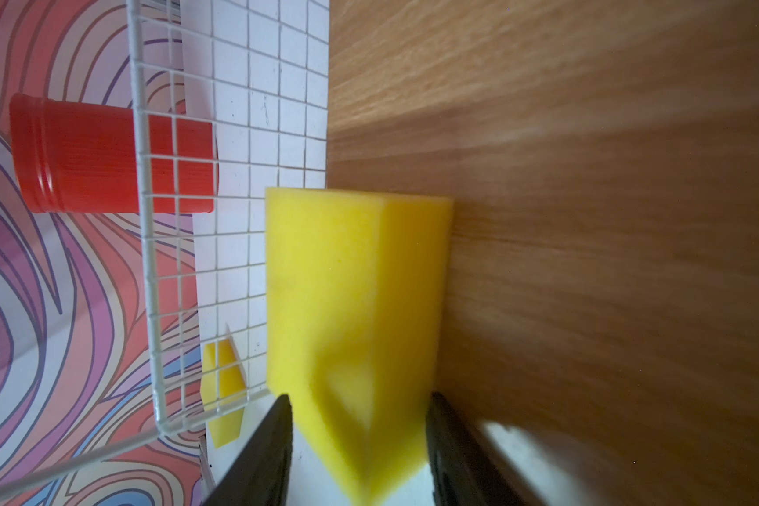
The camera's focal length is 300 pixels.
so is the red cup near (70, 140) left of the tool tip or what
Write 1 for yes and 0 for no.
1
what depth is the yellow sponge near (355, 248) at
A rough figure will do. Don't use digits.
Eight centimetres.
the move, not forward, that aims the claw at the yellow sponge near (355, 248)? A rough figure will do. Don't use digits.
Right: zero centimetres, up: five centimetres.
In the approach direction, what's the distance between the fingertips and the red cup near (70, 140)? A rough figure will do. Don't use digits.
Twenty centimetres.
